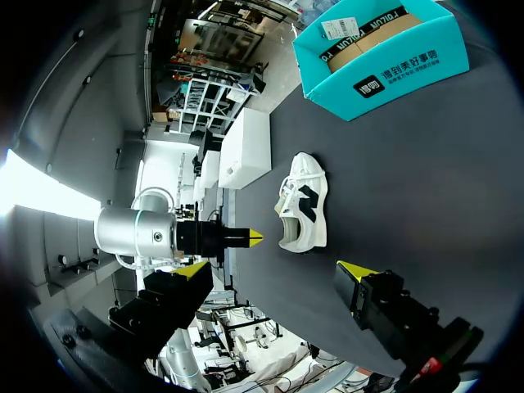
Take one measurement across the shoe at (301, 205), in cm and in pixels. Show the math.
True size ~ 27.9 cm
Edge pixels: (300, 252), (303, 152)
Size in pixels = sqrt((303 - 300)**2 + (252 - 152)**2) = 100 px
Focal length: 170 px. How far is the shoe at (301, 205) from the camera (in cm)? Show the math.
Depth = focal length * true size / size in pixels = 170 * 27.9 / 100 = 47.4 cm
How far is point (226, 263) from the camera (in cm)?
134.6
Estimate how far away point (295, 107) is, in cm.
60.5
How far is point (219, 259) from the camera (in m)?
0.330
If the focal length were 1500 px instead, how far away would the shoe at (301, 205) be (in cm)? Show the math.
Depth = focal length * true size / size in pixels = 1500 * 27.9 / 100 = 418.5 cm
